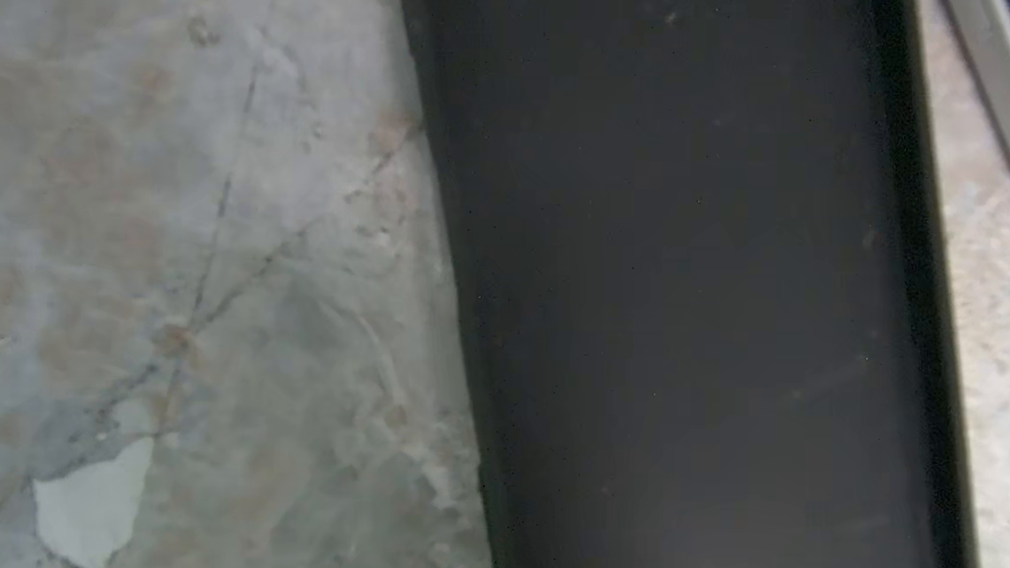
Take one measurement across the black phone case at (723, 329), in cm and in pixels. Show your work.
Actual size ≈ 8.1 cm
Edges: (465, 362), (946, 302)
Apparent size = sqrt((946 - 465)^2 + (362 - 302)^2) = 485 px
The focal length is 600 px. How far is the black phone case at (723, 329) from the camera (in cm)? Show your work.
Depth = focal length * actual size / apparent size = 600 * 8.1 / 485 = 10.0 cm
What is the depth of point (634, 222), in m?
0.10
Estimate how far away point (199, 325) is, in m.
0.09
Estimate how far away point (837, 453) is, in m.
0.10
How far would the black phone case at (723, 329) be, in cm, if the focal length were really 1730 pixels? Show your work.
Depth = focal length * actual size / apparent size = 1730 * 8.1 / 485 = 28.9 cm
